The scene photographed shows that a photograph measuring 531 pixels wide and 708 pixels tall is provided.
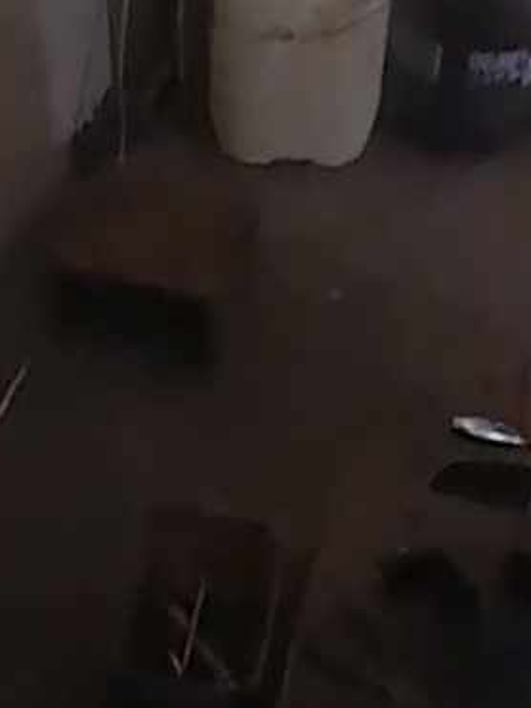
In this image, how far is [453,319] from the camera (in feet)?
6.646

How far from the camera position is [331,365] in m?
1.955

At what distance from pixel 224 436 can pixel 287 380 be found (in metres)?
0.141

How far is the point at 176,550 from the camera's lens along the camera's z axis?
1.120m

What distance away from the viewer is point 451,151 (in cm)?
175.8

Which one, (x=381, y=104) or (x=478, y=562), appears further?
(x=381, y=104)

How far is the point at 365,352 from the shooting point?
1.976 meters

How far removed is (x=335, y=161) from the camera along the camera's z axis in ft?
5.849

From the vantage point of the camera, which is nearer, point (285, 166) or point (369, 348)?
point (285, 166)

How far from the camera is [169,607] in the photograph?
1.126 metres

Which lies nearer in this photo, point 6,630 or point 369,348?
point 6,630

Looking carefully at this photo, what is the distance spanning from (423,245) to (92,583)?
94.4 centimetres

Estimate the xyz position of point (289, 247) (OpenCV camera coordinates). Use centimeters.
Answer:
(3.5, -15.7, 172.0)

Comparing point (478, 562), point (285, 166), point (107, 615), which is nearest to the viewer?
point (478, 562)

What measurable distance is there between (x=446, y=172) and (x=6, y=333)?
738 mm

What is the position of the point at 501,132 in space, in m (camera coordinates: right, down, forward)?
(0.359, -0.337, 1.781)

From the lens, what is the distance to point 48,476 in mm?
1679

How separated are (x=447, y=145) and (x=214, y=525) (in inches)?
33.00

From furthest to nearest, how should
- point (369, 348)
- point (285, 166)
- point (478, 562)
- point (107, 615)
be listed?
point (369, 348) → point (285, 166) → point (107, 615) → point (478, 562)

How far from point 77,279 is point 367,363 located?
0.721 meters

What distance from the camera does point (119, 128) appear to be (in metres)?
1.700

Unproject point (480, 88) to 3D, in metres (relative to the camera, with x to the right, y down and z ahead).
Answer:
(0.306, -0.378, 1.669)

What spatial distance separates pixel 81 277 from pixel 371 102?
1.816ft
